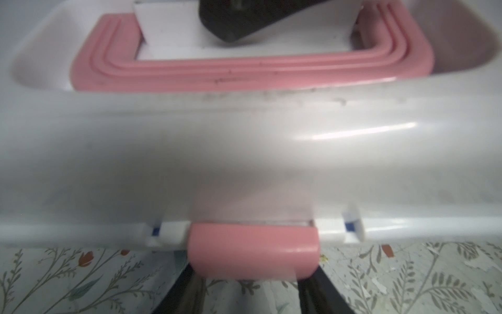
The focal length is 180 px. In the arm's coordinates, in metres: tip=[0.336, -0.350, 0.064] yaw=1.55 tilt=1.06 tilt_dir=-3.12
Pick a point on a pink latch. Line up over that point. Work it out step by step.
Pink latch: pixel (252, 249)
Where the gripper would land: (250, 259)
Gap right in the image ≈ 0.003 m
Gap up in the image ≈ 0.000 m
Image right, in the arm's axes = (cos(yaw), sin(yaw)) = (cos(1.55), sin(1.55)) = (0.021, 1.000)
Image up, in the arm's axes = (-sin(yaw), cos(yaw)) = (-1.000, 0.021)
Move = gap right * image right + gap up * image up = 0.003 * (0.021, 1.000) + 0.000 * (-1.000, 0.021) = (0.000, 0.003) m
Goal = tip + move = (0.336, -0.350) + (0.000, 0.003) = (0.336, -0.347) m
Distance to move = sqrt(0.000^2 + 0.003^2) = 0.003 m
Lined up before moving (within 0.02 m)? 0.003 < 0.02, so yes
